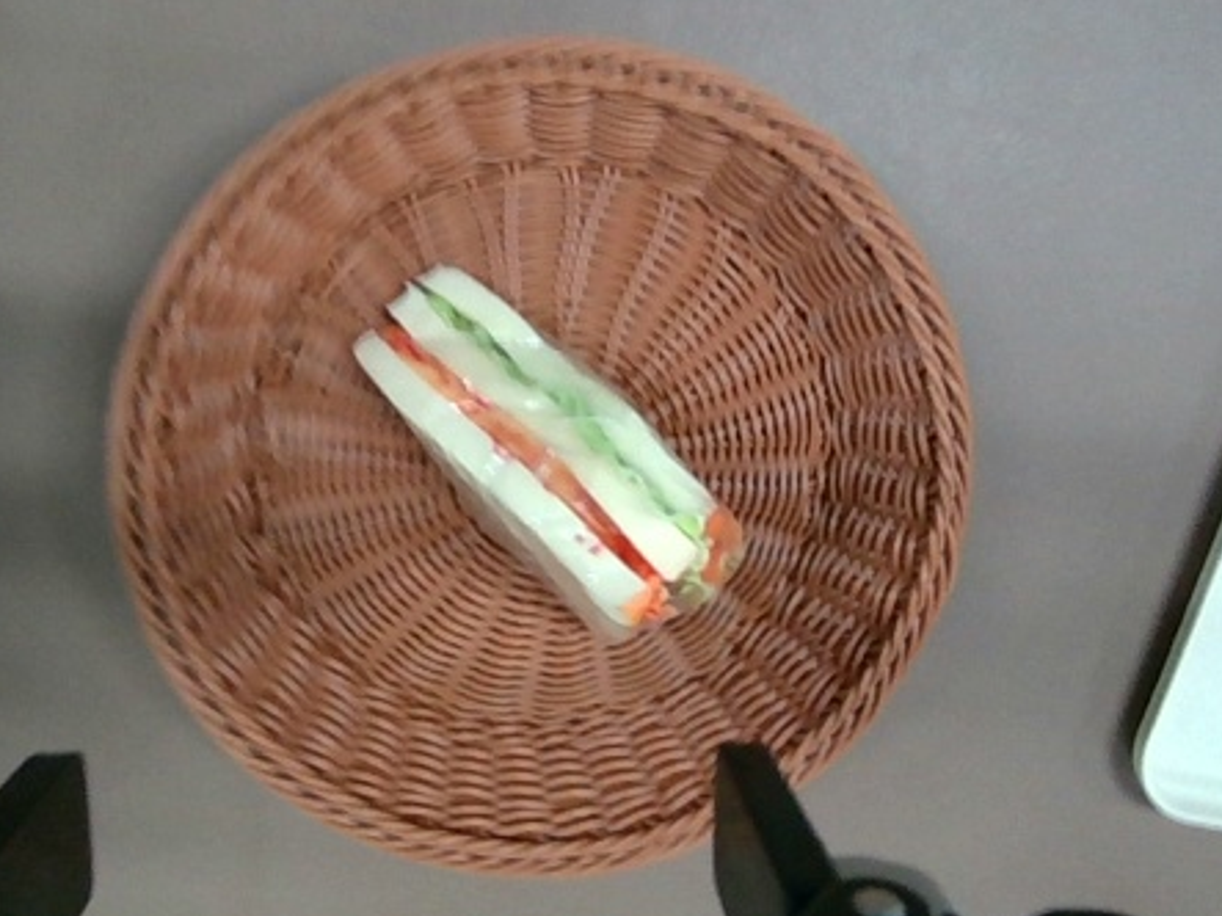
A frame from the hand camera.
### Is the basket more than 700 millimeters in width? (Y/N)
N

